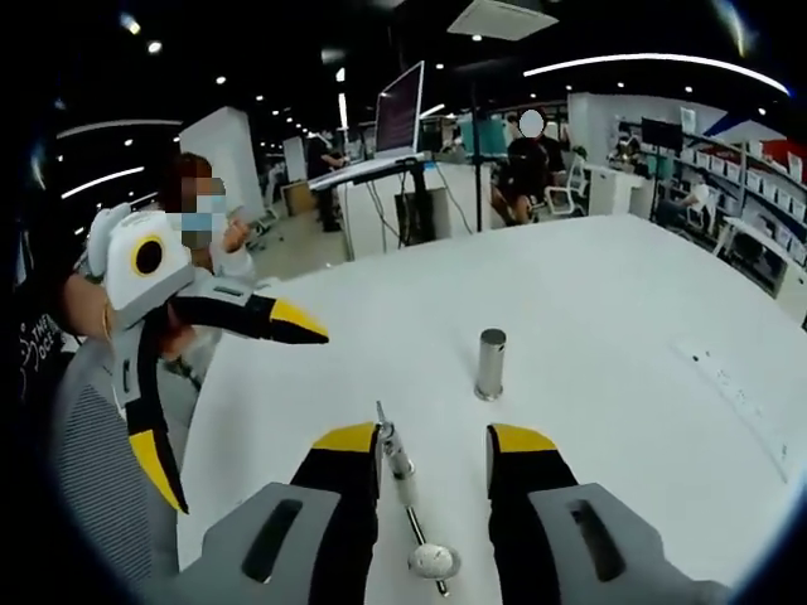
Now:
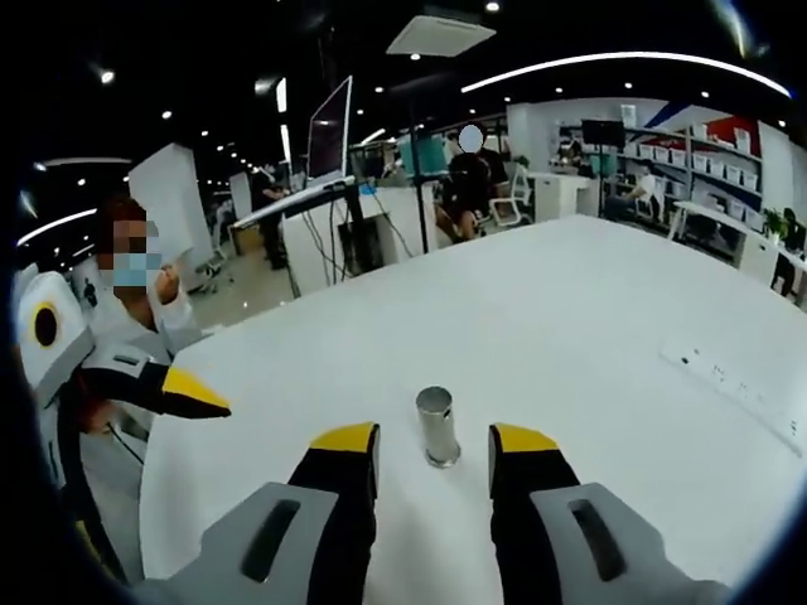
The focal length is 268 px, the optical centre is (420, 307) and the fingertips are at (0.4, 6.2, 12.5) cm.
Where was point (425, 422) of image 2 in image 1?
[482, 353]
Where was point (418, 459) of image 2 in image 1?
[467, 391]
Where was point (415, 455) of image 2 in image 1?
[465, 387]
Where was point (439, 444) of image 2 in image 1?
[488, 377]
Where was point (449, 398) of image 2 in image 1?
[504, 338]
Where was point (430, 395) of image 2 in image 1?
[492, 333]
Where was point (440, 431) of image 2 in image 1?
[492, 364]
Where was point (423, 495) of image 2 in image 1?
[466, 430]
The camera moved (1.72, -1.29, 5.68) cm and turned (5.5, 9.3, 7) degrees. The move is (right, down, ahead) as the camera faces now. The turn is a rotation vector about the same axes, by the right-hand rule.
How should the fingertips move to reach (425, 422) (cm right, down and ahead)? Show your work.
Match in image 1: (482, 353)
Lens distortion: too large to triangulate
Estimated depth ≈ 13.3 cm
Right of the camera ≈ 0.3 cm
Down from the camera ≈ 6.2 cm
Offset = (right, down, depth) - fingertips = (0.3, 6.2, 13.3) - (0.4, 6.2, 12.5) = (-0.1, 0.0, 0.8) cm
Between the fingers? maybe
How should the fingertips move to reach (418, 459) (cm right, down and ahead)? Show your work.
Match in image 1: (467, 391)
Lens distortion: too large to triangulate
Estimated depth ≈ 16.6 cm
Right of the camera ≈ -0.2 cm
Down from the camera ≈ 10.7 cm
Offset = (right, down, depth) - fingertips = (-0.2, 10.7, 16.6) - (0.4, 6.2, 12.5) = (-0.6, 4.5, 4.1) cm
Between the fingers? no
